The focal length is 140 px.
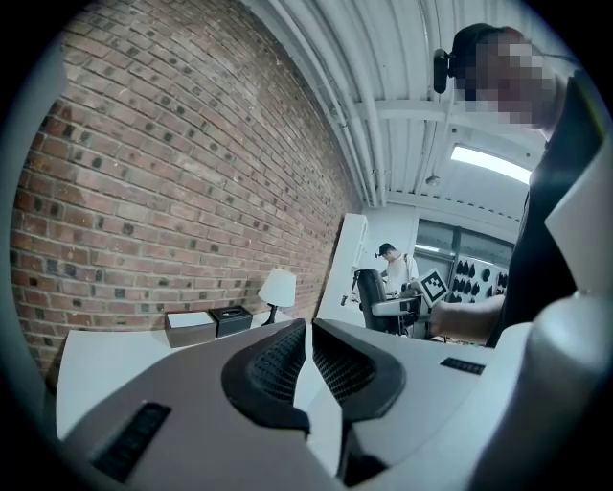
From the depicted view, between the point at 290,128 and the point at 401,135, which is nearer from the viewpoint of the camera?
the point at 290,128

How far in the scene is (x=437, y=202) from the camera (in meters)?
2.216

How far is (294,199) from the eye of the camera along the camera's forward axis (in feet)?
3.415

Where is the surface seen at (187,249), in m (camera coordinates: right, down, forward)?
(-0.497, 0.020, 0.509)

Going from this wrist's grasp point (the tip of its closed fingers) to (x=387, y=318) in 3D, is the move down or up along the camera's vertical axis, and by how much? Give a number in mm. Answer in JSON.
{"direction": "down", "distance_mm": 109}

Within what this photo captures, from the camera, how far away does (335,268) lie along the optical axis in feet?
5.848

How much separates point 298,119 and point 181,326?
54.56 inches

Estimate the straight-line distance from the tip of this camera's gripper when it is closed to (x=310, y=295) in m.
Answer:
1.605

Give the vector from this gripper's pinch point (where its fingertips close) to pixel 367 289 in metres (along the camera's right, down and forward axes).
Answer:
(0.126, 0.042, 0.183)

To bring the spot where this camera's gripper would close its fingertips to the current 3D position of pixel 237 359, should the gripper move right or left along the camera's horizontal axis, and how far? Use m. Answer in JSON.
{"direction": "left", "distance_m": 0.041}

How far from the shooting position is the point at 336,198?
1.679 metres

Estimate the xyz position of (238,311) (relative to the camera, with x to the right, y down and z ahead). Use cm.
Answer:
(-37.1, 36.4, 71.4)

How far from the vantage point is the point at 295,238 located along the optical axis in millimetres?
1152

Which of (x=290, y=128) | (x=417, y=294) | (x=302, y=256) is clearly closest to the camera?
(x=417, y=294)

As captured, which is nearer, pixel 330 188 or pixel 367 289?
pixel 367 289

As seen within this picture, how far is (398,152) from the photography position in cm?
167.4

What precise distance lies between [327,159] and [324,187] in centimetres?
29.1

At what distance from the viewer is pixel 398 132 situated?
135.5cm

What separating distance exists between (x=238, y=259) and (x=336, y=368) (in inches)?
30.50

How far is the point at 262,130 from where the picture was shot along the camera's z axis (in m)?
0.671

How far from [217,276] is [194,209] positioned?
13.45 inches

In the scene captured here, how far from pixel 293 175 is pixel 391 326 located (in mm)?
1014

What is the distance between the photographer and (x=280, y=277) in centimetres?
78.6

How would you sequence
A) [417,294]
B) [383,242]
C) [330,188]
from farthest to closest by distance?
[383,242], [330,188], [417,294]

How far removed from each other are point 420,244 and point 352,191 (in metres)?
1.777

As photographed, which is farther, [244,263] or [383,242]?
[383,242]

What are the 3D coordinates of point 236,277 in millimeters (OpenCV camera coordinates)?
(-387, 182, 752)
